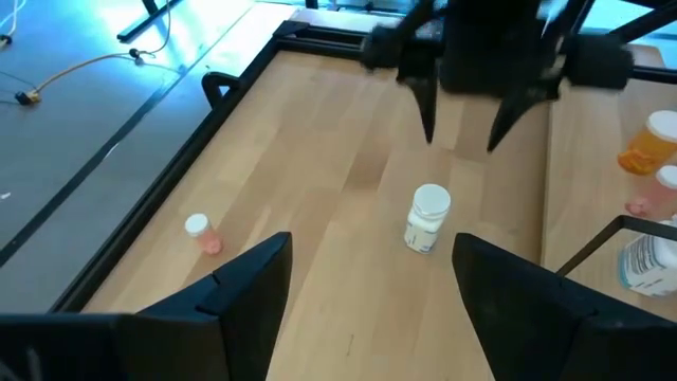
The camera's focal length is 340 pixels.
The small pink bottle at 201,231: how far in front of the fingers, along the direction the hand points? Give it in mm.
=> 255 millimetres.
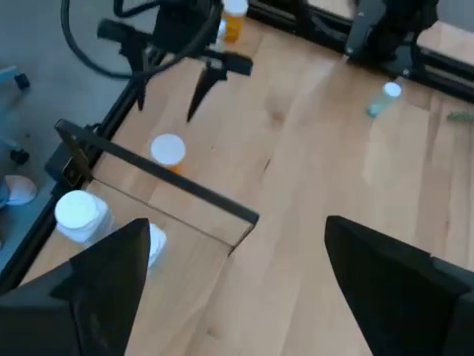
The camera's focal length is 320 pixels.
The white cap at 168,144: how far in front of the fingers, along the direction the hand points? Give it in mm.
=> 314 millimetres.
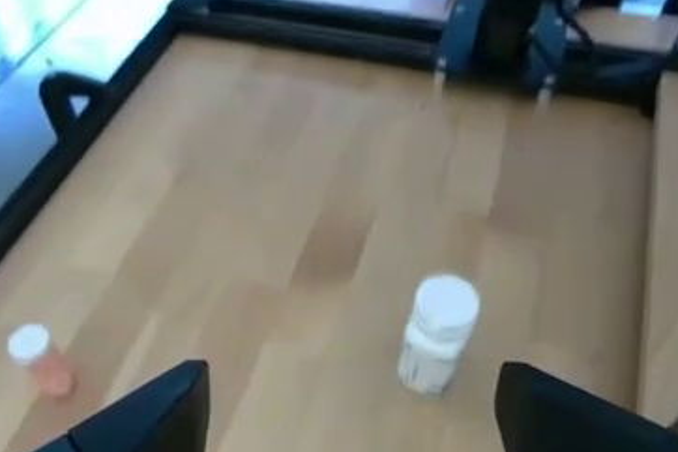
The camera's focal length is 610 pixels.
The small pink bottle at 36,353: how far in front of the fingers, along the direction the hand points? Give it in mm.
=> 253 millimetres.
